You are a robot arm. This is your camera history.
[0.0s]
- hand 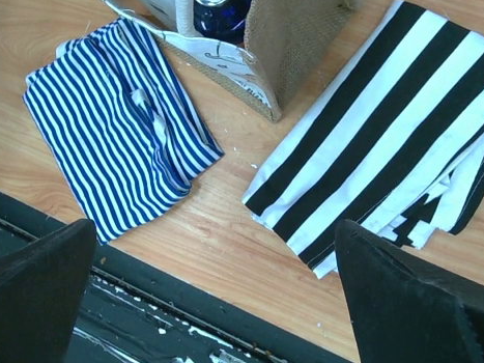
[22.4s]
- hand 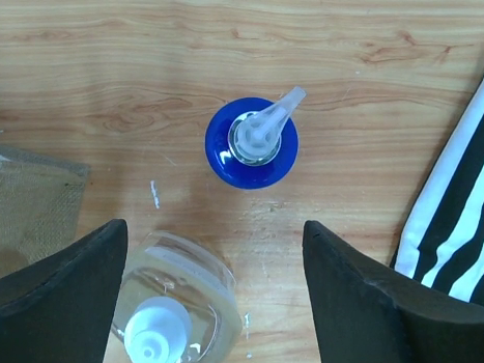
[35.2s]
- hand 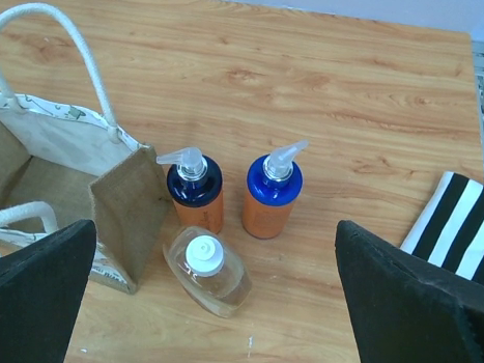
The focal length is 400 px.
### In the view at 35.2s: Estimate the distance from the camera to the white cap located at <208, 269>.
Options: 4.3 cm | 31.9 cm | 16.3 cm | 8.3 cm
31.9 cm

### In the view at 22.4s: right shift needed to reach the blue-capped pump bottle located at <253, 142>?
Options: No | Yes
Yes

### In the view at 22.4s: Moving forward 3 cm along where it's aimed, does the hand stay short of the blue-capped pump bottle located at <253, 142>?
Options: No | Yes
Yes

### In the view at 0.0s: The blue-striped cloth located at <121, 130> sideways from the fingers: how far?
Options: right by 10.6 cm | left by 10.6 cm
left by 10.6 cm

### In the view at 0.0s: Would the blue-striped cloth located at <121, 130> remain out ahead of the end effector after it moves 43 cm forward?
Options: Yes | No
No

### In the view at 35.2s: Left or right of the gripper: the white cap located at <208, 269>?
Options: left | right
left

